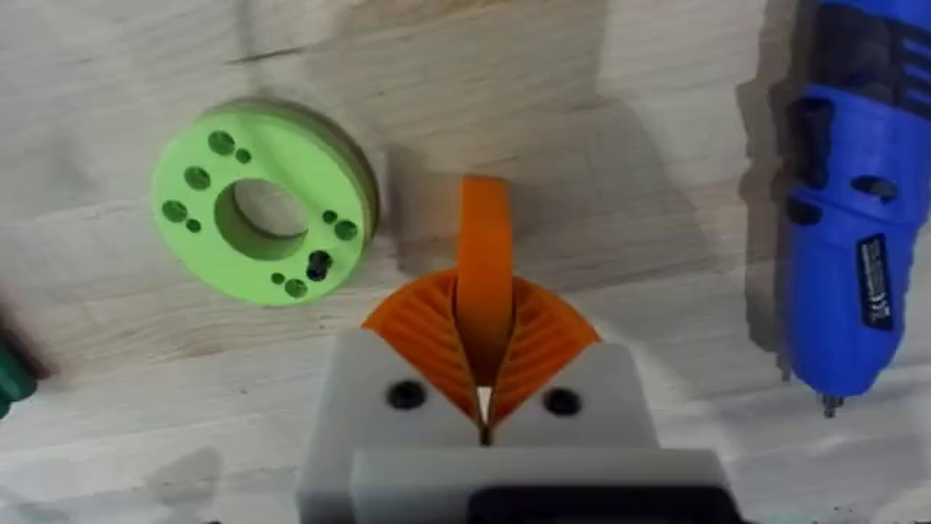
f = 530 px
(1) how wide the lime-green disc is in meters? Use a full sentence.
Solution: The breadth of the lime-green disc is about 0.088 meters.
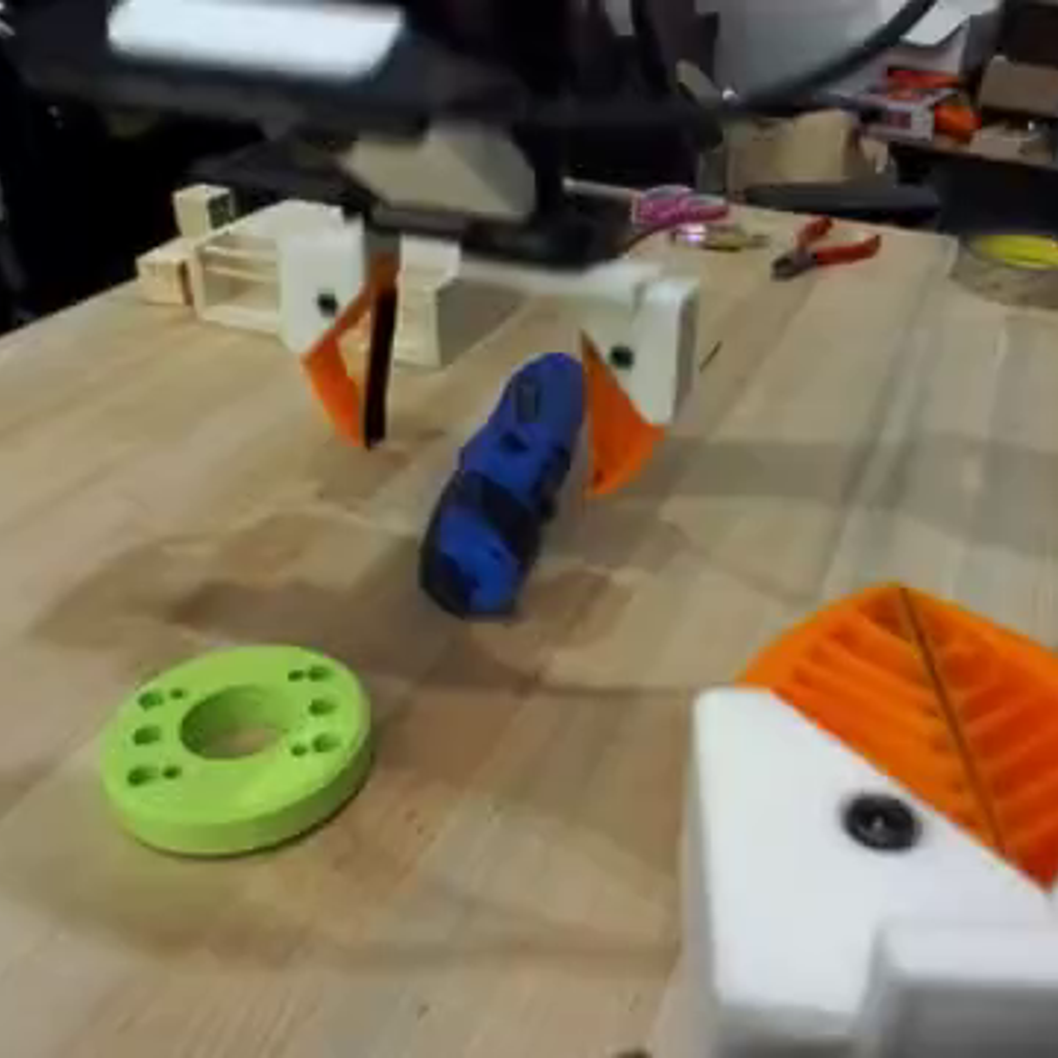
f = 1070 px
(2) how wide the lime-green round disc is in meters? Use a full sentence.
Solution: The breadth of the lime-green round disc is about 0.086 meters.
